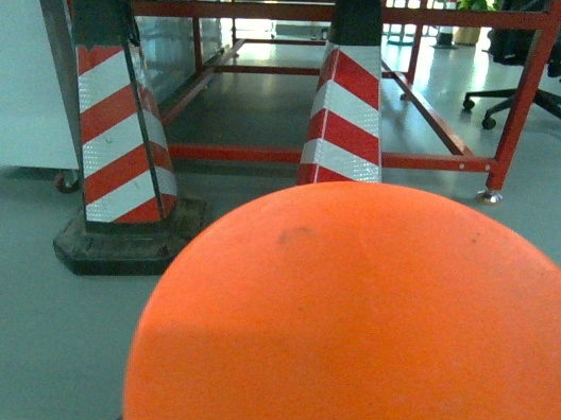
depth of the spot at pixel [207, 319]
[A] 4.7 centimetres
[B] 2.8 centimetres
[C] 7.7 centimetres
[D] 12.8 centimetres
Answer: [C] 7.7 centimetres
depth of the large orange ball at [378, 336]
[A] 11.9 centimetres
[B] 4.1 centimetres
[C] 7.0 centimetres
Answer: [C] 7.0 centimetres
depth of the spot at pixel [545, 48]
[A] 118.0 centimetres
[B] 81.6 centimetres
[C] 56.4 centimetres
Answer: [A] 118.0 centimetres
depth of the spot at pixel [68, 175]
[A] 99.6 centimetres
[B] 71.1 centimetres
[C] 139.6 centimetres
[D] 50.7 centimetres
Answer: [C] 139.6 centimetres
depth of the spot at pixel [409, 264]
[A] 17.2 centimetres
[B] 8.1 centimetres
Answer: [B] 8.1 centimetres
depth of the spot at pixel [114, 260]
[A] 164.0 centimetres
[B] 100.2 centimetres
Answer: [B] 100.2 centimetres
